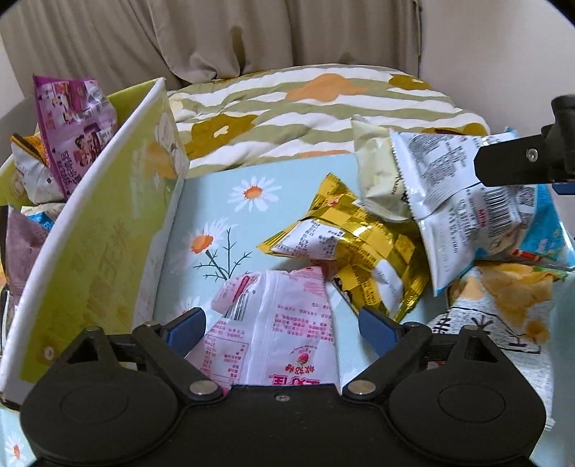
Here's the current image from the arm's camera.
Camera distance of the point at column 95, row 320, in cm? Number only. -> 11.1
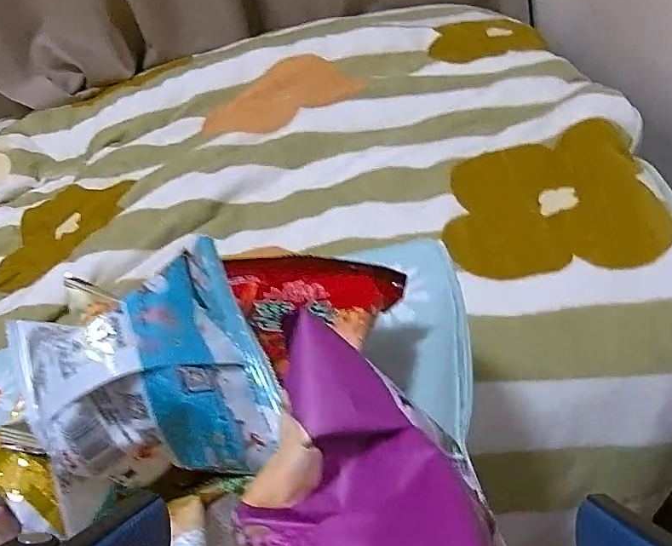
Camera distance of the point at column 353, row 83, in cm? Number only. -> 98.0
